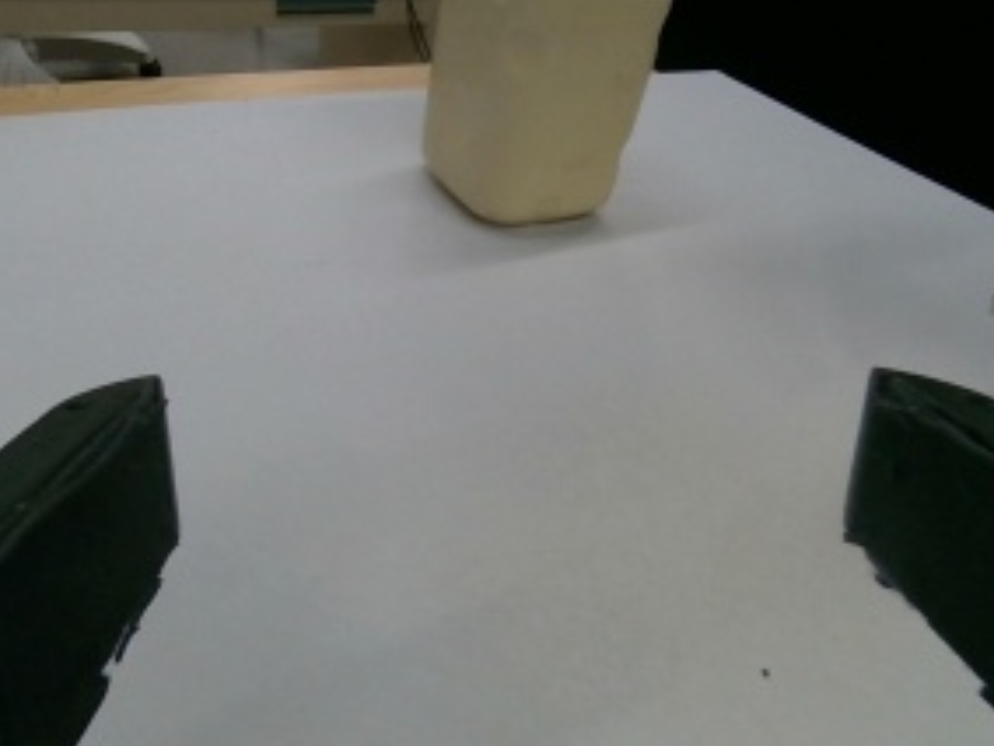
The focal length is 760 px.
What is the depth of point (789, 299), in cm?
35.4
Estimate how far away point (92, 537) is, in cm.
7.0
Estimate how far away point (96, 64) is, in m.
1.898
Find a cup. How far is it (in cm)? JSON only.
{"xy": [551, 15], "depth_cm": 30.0}
